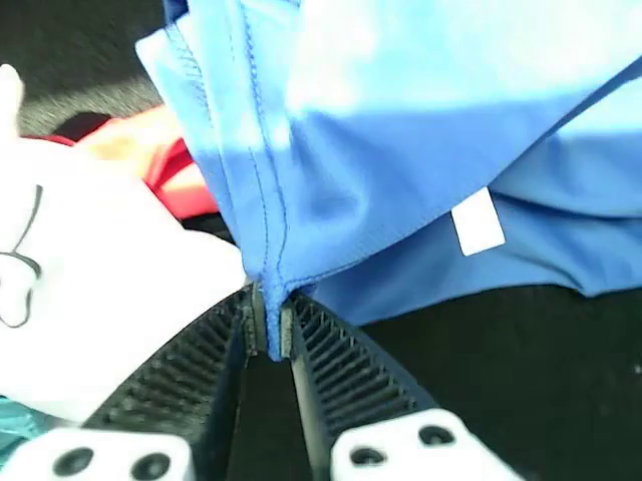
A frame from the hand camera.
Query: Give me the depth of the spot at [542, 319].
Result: 22.5 centimeters
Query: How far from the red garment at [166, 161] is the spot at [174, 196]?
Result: 1.6 centimeters
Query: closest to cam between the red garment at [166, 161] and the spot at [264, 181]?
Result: the spot at [264, 181]
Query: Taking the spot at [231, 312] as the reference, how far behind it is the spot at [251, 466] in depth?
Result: 14.3 centimeters
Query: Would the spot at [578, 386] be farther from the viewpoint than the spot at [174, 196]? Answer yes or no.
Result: yes
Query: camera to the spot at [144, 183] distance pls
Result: 20.0 centimeters
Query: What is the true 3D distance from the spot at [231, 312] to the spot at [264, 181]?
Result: 4.0 centimeters
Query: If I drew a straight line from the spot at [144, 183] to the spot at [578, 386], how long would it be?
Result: 23.9 centimeters
